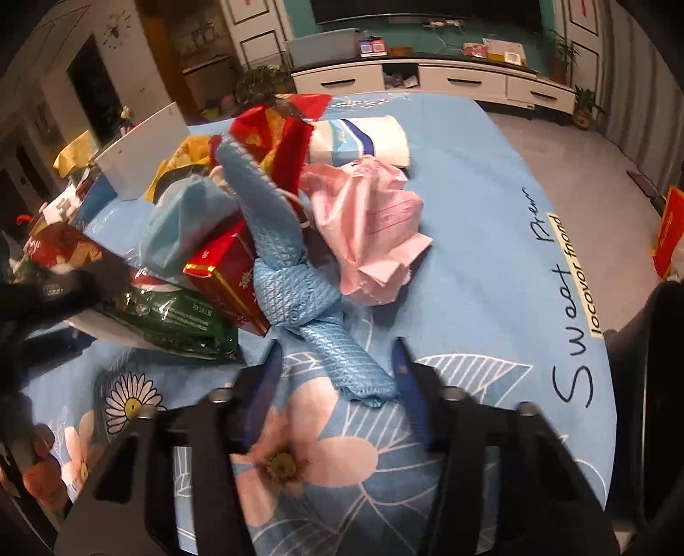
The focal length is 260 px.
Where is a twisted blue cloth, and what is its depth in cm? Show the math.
Location: (295, 281)
Opposite edges: (257, 300), (314, 266)
Apparent size = √((314 - 257)² + (300 - 266)²) = 66 px
True size ≈ 3.2 cm
Depth = focal length · true size / apparent size = 260 · 3.2 / 66 = 12.6 cm
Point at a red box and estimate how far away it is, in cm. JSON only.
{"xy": [226, 278], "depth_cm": 11.4}
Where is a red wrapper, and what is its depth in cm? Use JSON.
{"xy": [278, 128], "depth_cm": 12.1}
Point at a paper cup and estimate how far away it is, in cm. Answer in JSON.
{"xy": [359, 136], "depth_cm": 20.8}
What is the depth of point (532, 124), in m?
1.166
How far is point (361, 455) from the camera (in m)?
0.097
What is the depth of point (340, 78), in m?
1.346
